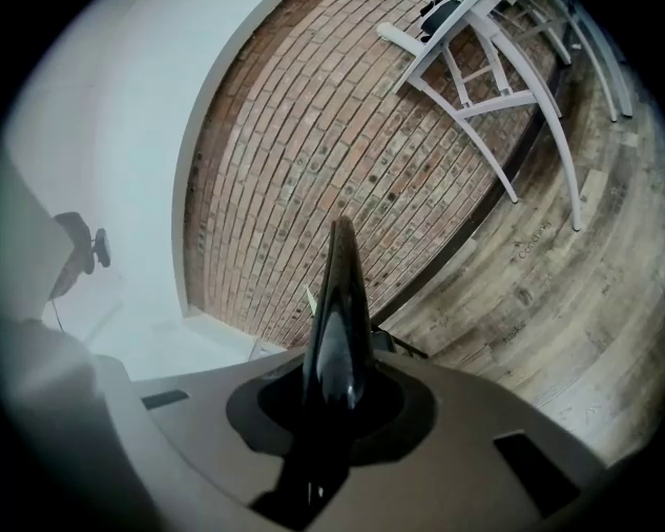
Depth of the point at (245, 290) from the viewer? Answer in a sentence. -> The point at (245, 290) appears at a camera distance of 976 mm.
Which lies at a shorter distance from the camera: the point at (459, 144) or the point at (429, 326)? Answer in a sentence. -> Out of the point at (459, 144) and the point at (429, 326), closest to the camera is the point at (459, 144).
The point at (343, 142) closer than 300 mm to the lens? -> No.
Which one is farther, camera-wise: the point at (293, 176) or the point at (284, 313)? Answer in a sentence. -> Depth comparison of the point at (293, 176) and the point at (284, 313): the farther is the point at (284, 313).
